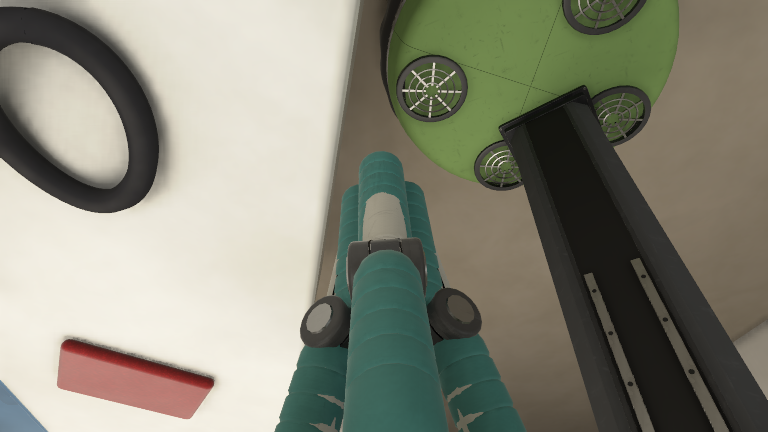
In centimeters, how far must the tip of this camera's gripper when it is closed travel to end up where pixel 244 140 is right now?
14.8

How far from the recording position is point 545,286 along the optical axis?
1590mm

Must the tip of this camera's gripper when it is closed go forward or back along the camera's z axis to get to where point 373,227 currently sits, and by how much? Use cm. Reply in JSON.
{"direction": "back", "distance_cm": 3.3}

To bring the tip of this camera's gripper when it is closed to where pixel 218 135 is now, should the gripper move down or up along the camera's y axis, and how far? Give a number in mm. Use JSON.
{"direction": "up", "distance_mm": 44}

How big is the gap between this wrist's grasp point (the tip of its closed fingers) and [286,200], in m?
0.160

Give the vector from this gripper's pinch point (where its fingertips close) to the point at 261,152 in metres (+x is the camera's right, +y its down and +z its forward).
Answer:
(-0.073, -0.035, 0.121)

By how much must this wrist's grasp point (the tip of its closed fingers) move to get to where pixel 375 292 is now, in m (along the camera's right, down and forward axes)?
(-0.001, 0.016, -0.060)

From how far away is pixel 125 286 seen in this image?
35.4 centimetres

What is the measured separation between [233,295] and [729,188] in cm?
144.7

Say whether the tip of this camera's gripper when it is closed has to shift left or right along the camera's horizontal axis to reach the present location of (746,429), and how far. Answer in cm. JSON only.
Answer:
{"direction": "right", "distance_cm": 32.0}

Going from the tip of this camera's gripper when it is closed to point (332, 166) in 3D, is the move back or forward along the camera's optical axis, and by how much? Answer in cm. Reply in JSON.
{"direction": "forward", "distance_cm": 13.5}

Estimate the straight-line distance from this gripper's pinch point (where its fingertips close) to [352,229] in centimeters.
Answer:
1.5

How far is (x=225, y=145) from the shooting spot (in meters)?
0.252

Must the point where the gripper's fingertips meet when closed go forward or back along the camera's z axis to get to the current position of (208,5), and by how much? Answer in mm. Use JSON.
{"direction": "forward", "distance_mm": 65}

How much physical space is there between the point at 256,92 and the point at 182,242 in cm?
14.5

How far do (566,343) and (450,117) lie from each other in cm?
141.1

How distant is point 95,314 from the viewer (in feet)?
1.266

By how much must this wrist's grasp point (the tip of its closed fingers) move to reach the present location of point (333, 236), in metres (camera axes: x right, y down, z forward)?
(-0.173, 0.073, 1.327)

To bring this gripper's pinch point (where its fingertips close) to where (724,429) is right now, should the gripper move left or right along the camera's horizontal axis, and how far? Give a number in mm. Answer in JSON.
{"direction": "right", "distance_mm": 305}

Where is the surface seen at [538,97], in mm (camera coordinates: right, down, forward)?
(298, -229, 819)
